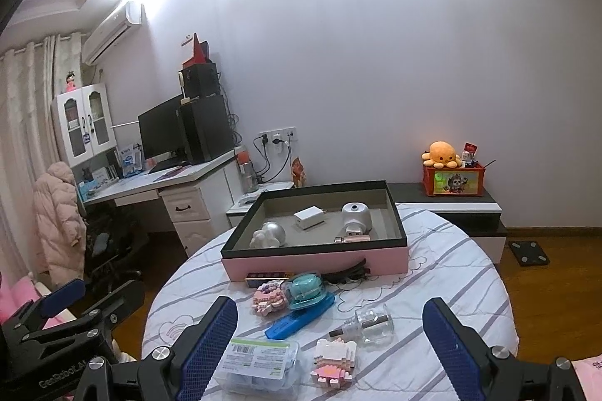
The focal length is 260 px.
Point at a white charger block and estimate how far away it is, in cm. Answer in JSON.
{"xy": [311, 216], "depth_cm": 50.5}
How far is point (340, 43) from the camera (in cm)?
114.1
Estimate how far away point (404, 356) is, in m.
0.244
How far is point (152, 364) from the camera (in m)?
0.060
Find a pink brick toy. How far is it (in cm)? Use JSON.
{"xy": [269, 298], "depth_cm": 32.3}
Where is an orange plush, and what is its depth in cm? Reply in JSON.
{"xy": [442, 156], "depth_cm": 117.2}
